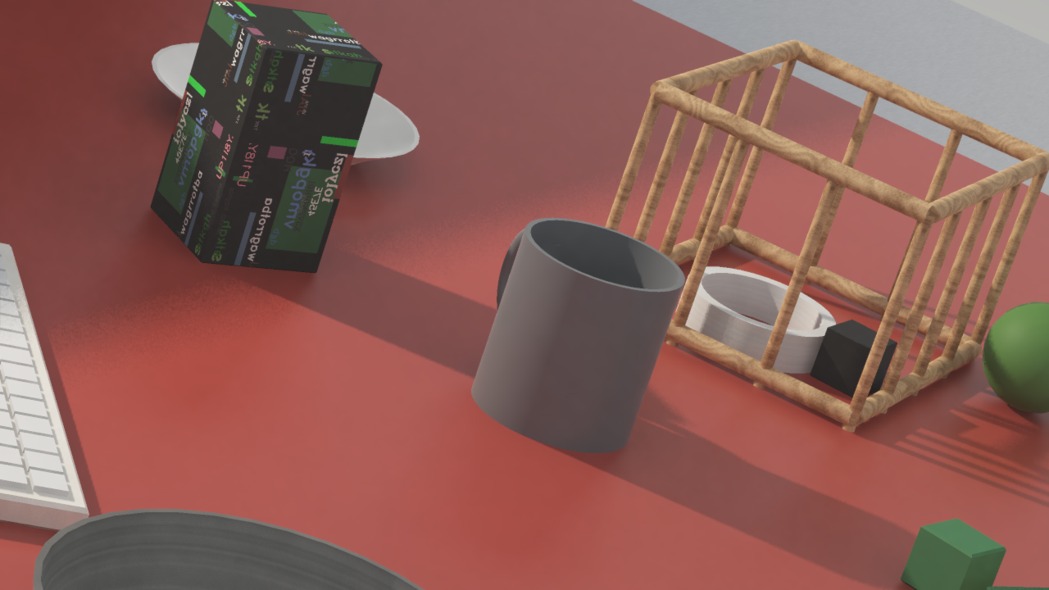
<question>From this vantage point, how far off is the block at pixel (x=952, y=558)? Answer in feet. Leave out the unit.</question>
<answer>6.1</answer>
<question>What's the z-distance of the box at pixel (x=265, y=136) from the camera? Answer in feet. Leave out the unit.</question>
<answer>6.4</answer>
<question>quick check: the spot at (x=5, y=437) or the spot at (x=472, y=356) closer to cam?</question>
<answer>spot at (x=5, y=437)</answer>
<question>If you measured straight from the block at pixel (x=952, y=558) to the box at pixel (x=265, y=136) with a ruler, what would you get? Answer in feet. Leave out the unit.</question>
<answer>1.4</answer>
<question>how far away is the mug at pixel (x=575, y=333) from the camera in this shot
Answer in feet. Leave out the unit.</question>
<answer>6.1</answer>
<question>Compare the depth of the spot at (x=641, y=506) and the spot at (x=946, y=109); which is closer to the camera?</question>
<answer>spot at (x=641, y=506)</answer>
